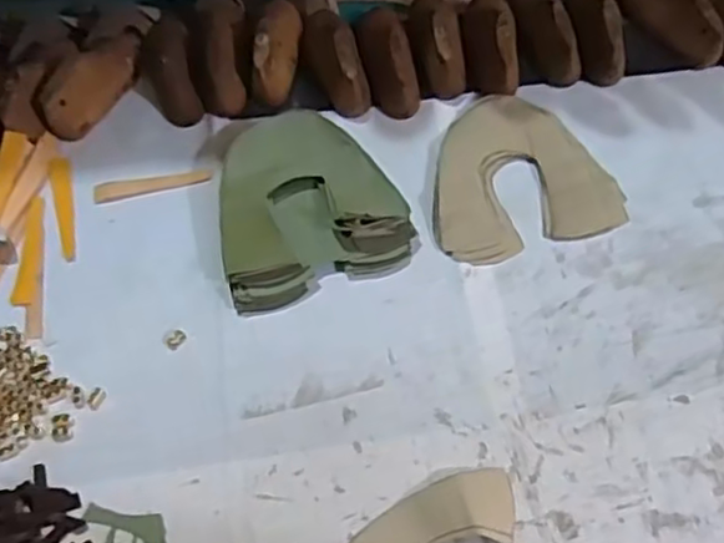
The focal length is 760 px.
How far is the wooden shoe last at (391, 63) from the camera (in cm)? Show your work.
Endpoints: (373, 9), (404, 119)
Actual size ≈ 11.6 cm
Size in pixels = √((404 − 373)² + (119 − 9)²) = 114 px
Distance = focal length × actual size ÷ size in pixels = 760 × 11.6 ÷ 114 = 77.3 cm
